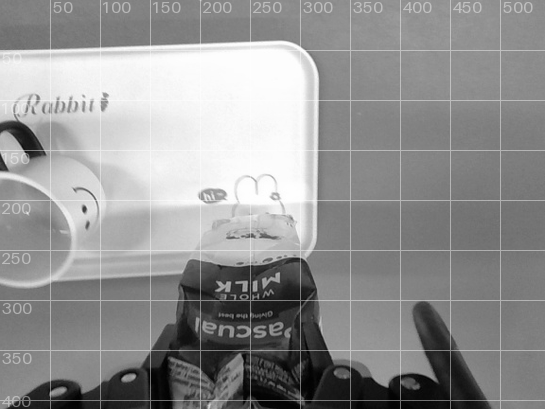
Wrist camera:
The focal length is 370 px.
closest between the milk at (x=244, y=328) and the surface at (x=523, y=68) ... The milk at (x=244, y=328).
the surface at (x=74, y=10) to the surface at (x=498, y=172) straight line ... 0.436 meters.
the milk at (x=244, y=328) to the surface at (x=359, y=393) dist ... 0.042 meters.
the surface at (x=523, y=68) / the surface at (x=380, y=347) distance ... 0.347 meters.
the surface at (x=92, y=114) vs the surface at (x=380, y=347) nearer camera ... The surface at (x=92, y=114).
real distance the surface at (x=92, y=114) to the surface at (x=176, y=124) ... 0.076 meters.
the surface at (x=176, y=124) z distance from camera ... 0.339 meters.
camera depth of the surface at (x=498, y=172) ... 0.390 meters.
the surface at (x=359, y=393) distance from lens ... 0.107 meters.
